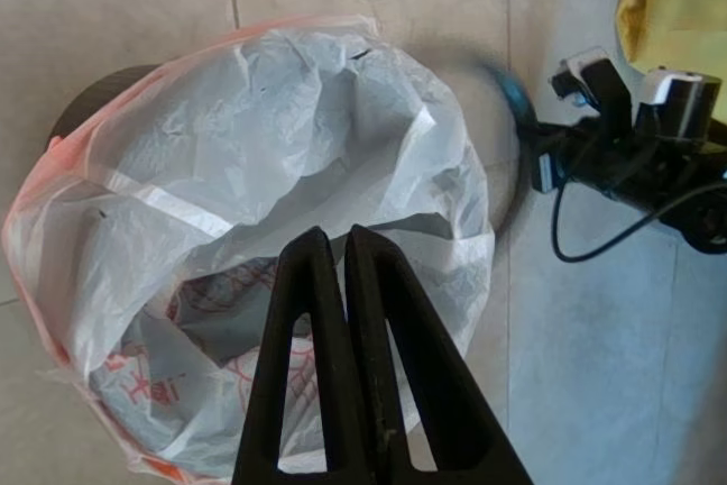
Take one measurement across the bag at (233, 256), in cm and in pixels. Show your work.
Physical size: about 24.5 cm
Edge pixels: (62, 364), (460, 114)
Size in the image = sqrt((460 - 62)^2 + (364 - 114)^2) = 470 px
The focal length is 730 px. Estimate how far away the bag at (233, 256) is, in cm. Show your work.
Depth = focal length * physical size / size in the image = 730 * 24.5 / 470 = 38.1 cm
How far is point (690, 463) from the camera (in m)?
1.171
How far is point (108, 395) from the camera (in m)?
0.368
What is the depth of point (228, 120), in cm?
35.3
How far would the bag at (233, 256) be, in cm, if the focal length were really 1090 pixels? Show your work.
Depth = focal length * physical size / size in the image = 1090 * 24.5 / 470 = 56.8 cm
